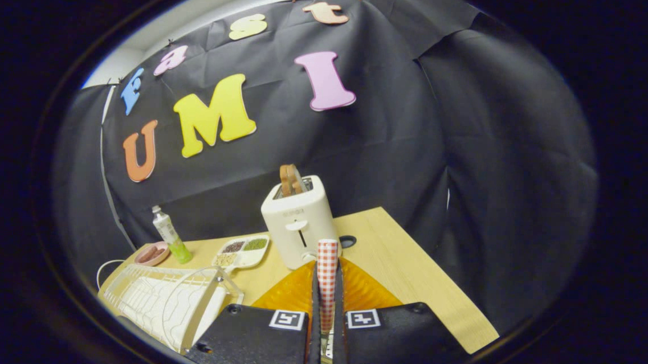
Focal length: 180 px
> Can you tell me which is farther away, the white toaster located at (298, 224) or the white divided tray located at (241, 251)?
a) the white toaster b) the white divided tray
b) the white divided tray
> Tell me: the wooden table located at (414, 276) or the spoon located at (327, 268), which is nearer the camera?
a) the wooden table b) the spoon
b) the spoon
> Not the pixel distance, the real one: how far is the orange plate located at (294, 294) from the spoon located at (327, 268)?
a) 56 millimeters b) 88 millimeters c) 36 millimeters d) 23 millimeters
c) 36 millimeters
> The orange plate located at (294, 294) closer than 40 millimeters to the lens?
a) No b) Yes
a) No
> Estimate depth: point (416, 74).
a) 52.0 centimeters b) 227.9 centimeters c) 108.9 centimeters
a) 52.0 centimeters
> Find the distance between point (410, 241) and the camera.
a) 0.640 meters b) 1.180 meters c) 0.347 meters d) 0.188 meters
c) 0.347 meters
